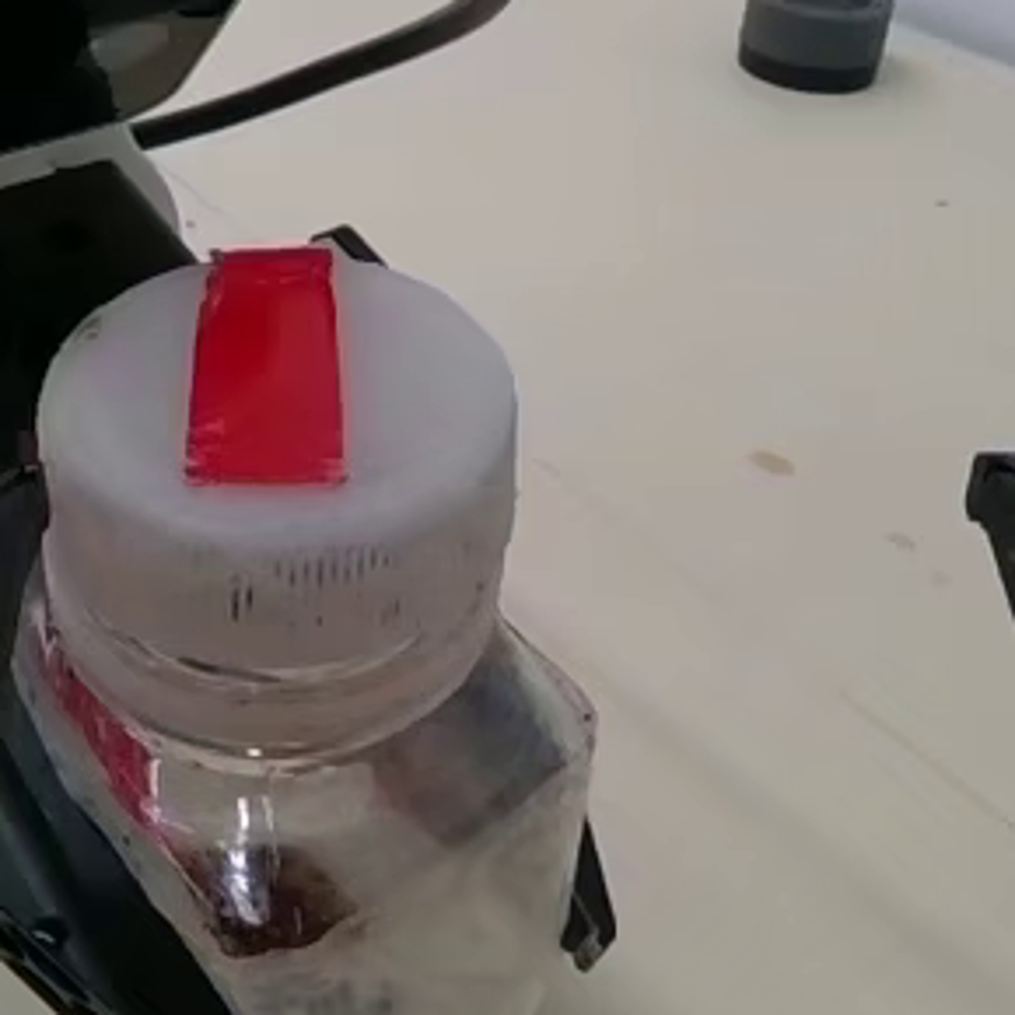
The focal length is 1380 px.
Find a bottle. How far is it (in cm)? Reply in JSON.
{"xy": [278, 687], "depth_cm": 10.9}
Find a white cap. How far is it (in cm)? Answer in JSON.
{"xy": [365, 575], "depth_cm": 10.3}
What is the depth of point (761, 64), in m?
0.612
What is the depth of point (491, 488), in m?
0.109
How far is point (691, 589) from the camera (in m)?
0.351
